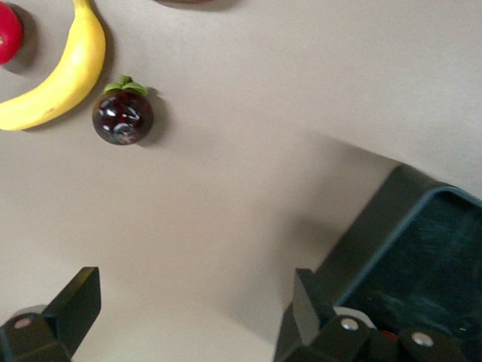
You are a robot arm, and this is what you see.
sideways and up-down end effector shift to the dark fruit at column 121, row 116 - Left 0.083 m; up 0.092 m
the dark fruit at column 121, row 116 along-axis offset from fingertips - 0.163 m
